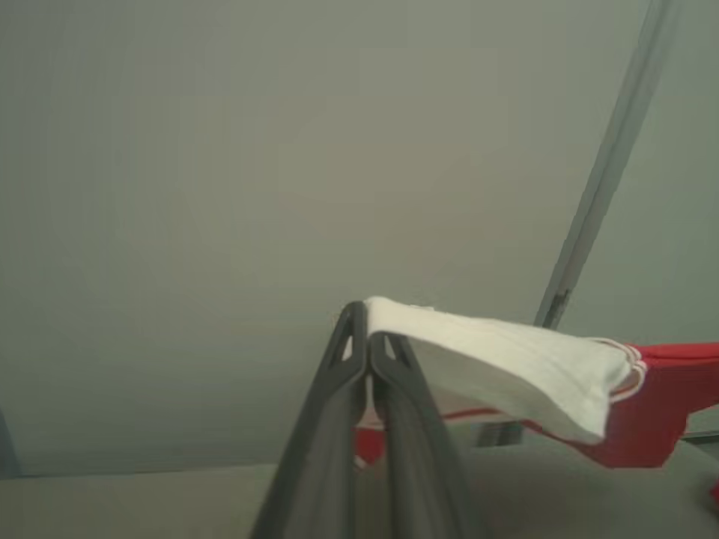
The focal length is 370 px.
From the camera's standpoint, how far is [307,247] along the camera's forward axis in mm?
428

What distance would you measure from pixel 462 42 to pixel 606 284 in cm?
41.8

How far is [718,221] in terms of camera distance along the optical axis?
1.833 ft

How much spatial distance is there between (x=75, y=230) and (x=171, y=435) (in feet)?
0.98

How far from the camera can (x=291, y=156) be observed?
1.269 ft

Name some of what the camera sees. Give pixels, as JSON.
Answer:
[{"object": "white sleeve", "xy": [508, 358]}]

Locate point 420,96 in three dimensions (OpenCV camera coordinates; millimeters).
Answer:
(63, -181, 390)

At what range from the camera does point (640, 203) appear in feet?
1.68

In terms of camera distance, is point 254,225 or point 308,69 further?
point 254,225

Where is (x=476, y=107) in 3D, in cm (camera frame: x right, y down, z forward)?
(12.7, -17.7, 40.4)

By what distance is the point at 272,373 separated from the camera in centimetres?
48.9

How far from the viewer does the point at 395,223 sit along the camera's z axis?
43.6 cm

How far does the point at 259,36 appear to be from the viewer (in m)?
0.34

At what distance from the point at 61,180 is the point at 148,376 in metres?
0.23

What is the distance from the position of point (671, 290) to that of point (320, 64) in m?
0.65

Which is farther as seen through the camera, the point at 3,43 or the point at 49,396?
the point at 49,396

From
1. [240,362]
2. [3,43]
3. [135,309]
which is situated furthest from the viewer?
[240,362]

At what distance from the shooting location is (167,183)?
37.5 cm
